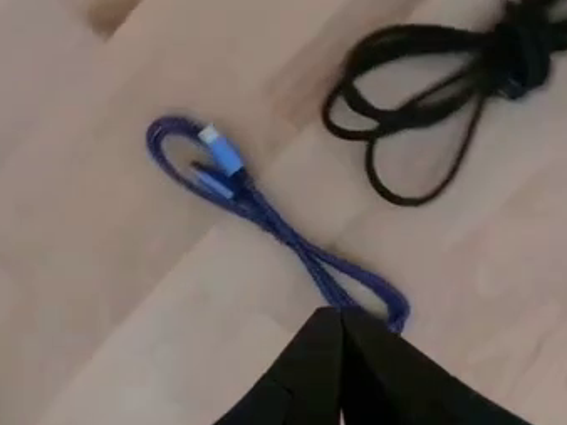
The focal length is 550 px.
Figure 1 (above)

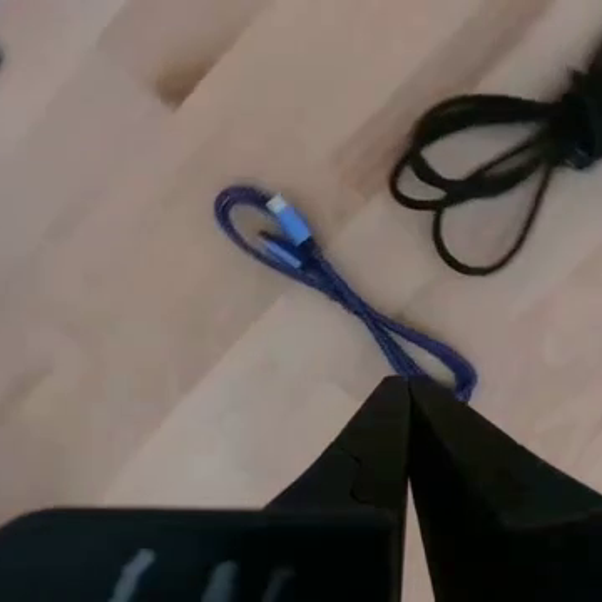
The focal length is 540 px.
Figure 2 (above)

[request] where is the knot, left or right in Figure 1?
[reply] right
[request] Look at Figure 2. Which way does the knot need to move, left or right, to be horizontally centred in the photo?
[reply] left
